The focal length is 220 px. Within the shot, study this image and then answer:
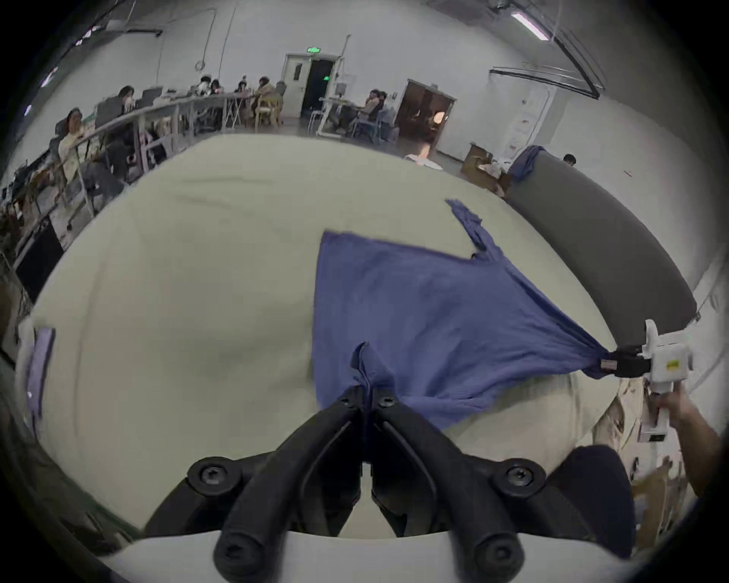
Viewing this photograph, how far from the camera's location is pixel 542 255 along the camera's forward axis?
736 millimetres

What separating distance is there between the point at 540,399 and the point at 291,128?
5191 mm

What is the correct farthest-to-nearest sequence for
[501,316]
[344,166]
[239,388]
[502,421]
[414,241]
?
[344,166] > [414,241] > [501,316] > [502,421] > [239,388]

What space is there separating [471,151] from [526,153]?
4.319m

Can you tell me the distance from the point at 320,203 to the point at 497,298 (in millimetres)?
424

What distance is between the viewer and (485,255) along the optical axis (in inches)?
19.31

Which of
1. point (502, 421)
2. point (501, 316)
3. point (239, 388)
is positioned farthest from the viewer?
point (501, 316)

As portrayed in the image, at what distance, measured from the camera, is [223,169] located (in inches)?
19.53

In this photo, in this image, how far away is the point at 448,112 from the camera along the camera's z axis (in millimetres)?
5020

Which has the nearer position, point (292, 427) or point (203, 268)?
point (292, 427)

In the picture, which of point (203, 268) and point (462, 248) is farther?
point (462, 248)

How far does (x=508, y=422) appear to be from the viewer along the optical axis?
0.226 meters

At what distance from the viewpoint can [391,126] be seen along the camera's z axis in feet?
14.693

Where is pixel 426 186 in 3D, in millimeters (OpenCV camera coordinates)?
(252, -428, 791)

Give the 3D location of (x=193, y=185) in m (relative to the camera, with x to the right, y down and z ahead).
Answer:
(-0.447, -0.278, 0.402)

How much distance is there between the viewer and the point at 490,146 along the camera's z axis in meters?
5.712

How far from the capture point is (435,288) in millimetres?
333

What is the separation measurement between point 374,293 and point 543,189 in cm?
146.7

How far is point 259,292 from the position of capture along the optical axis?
26.4 cm

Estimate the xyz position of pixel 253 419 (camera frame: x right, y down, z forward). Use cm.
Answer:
(-10.7, 12.3, 16.7)

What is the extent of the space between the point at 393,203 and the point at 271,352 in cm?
49.7

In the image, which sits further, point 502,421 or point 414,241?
point 414,241

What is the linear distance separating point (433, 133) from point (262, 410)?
8096 millimetres
